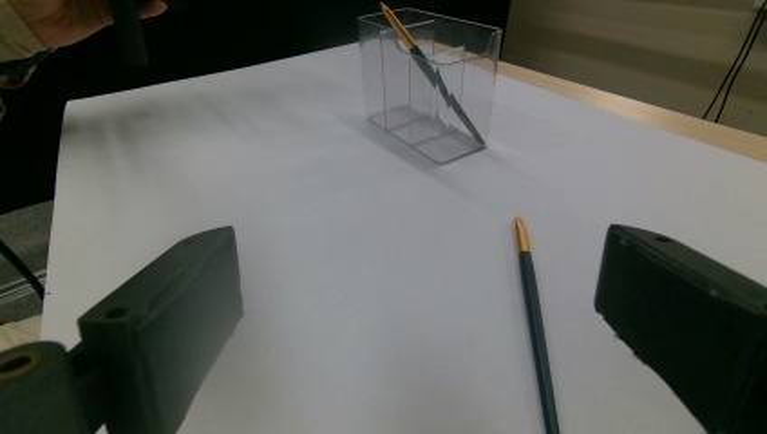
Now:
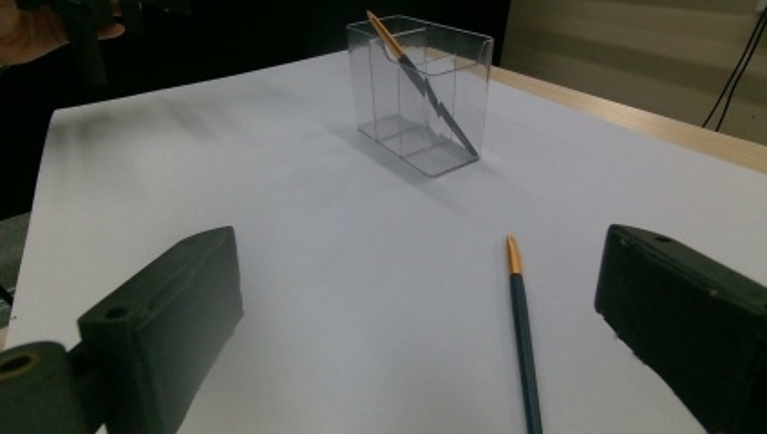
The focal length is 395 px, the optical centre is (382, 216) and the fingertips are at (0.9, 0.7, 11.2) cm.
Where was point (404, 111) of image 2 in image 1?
[413, 101]
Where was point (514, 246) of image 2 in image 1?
[523, 228]
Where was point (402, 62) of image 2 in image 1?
[414, 52]
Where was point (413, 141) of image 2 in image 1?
[422, 131]
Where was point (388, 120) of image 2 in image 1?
[396, 110]
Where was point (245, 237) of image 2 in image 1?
[249, 233]
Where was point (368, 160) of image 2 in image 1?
[378, 148]
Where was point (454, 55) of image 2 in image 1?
[463, 46]
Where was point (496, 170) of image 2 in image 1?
[503, 158]
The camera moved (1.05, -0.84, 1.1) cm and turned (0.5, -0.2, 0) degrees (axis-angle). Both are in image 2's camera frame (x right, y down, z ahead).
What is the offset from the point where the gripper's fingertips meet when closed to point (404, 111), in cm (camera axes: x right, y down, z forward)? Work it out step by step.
In image 1: (413, 101)
Lens distortion: small, but the shift is too small to rely on once the turn is undone
Estimated depth: about 31.6 cm
Right of the camera = (x - centre x) * depth / focal length = (404 - 382) * 31.6 / 395 = 1.8 cm
Down from the camera = (y - centre y) * depth / focal length = (111 - 216) * 31.6 / 395 = -8.4 cm
Offset = (right, down, depth) - fingertips = (1.8, -8.4, 31.6) - (0.9, 0.7, 11.2) = (0.9, -9.1, 20.4) cm
Between the fingers? no
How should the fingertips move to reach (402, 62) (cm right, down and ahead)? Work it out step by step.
In image 1: (414, 52)
Lens distortion: small
With the camera's turn undone = (414, 52) rotated by (-0.5, 0.2, 0) degrees = (415, 56)
Parallax in x = 415 - 402 = 13 px
Pixels from centre = 415 - 382 = 33 px
Depth = (focal length * move right - pixels from centre * move ahead) / parallax = (395 * 1.05 - 33 * 1.1) / 13 = (414.75 - 36.3) / 13 = 378.45 / 13 = 29.1 cm
Right of the camera = (x - centre x) * depth / focal length = (402 - 382) * 29.1 / 395 = 1.5 cm
Down from the camera = (y - centre y) * depth / focal length = (62 - 216) * 29.1 / 395 = -11.3 cm
Offset = (right, down, depth) - fingertips = (1.5, -11.3, 29.1) - (0.9, 0.7, 11.2) = (0.6, -12.0, 17.9) cm
Between the fingers? no
